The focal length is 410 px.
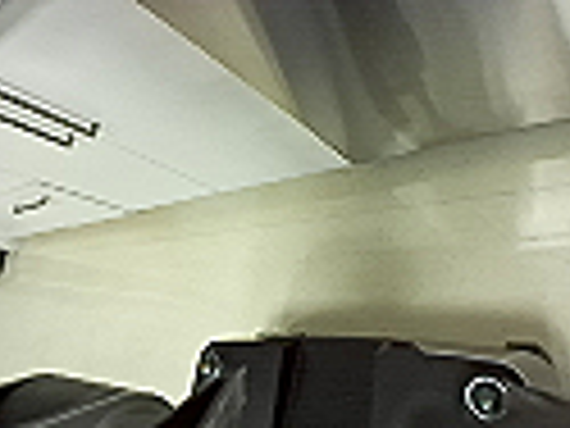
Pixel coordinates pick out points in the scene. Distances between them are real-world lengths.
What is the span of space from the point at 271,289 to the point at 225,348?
0.340 meters

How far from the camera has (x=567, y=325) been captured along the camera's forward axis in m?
0.747

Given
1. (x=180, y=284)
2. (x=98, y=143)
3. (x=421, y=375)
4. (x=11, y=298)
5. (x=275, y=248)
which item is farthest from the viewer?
(x=11, y=298)

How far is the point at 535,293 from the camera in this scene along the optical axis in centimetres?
79.4

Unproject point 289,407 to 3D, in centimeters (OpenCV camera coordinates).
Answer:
(1.0, 36.2, 76.8)

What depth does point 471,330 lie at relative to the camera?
0.843 m

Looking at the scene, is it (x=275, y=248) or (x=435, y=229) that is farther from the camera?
(x=275, y=248)

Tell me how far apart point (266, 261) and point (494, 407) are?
0.801 meters

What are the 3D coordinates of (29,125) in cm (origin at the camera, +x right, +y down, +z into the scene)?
(-56.4, -19.8, 94.7)

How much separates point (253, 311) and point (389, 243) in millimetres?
464

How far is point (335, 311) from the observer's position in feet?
3.443

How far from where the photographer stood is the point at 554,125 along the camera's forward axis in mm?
853

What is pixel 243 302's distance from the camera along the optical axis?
4.100 feet

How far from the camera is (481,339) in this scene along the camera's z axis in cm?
82.8

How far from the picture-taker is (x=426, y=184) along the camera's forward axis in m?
0.993

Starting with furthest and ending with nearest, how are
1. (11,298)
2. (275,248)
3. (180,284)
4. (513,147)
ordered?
(11,298), (180,284), (275,248), (513,147)

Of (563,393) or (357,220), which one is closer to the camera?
(563,393)

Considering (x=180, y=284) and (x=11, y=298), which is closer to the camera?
(x=180, y=284)

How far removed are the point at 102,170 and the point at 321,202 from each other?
0.632 m

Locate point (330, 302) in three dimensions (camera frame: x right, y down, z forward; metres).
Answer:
(0.120, 0.231, 1.065)

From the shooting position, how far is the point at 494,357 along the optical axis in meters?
0.560

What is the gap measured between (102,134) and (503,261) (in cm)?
94.1

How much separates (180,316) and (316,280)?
555 mm
